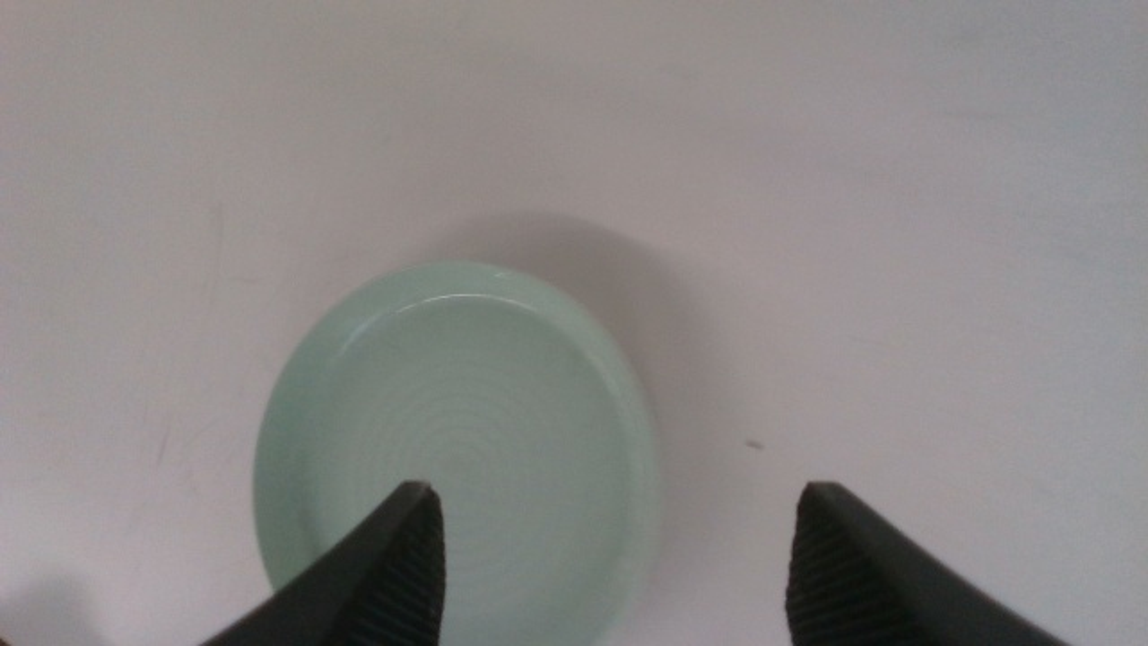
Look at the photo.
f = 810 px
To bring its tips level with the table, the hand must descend 223 millimetres.
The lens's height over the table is 340 millimetres.
